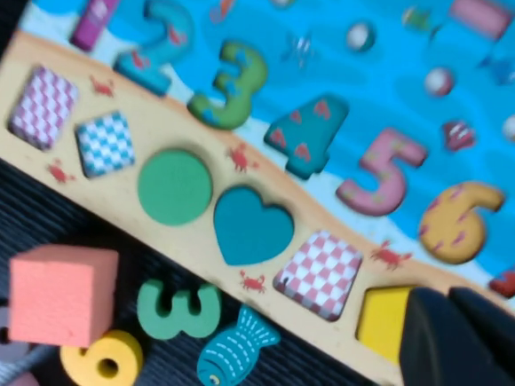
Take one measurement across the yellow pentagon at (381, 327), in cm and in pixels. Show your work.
Real size ≈ 2.9 cm
Endpoints: (377, 352), (388, 288)
Apparent size = √((388 - 377)² + (352 - 288)²) = 65 px
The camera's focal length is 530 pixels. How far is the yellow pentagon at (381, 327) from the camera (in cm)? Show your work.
Distance = focal length · real size / apparent size = 530 · 2.9 / 65 = 23.6 cm
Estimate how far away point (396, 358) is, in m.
0.240
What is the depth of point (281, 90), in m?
0.243
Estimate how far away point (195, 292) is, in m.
0.261
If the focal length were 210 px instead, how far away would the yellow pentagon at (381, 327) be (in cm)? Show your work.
Distance = focal length · real size / apparent size = 210 · 2.9 / 65 = 9.4 cm
